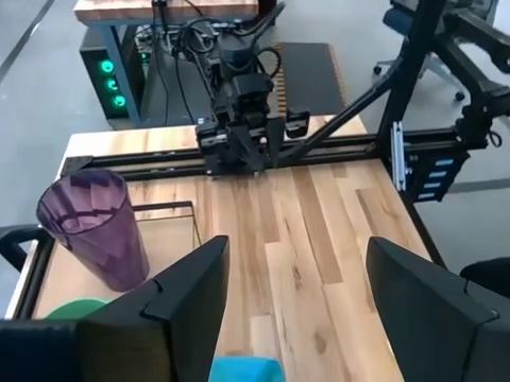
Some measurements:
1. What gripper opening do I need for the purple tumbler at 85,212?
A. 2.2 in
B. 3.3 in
B
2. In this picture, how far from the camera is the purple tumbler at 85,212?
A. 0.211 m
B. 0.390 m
B
